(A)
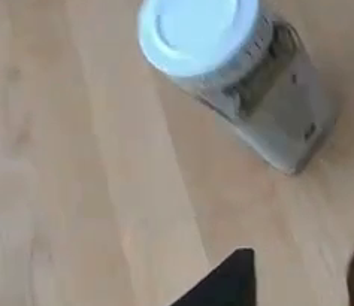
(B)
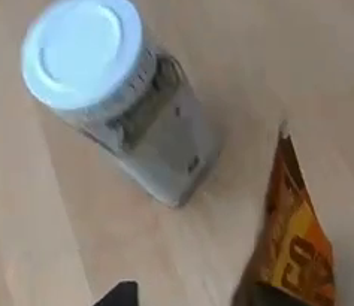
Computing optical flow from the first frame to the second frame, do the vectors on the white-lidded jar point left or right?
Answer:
left
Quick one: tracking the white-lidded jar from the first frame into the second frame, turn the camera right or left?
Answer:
left
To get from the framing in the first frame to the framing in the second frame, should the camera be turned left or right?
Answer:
right
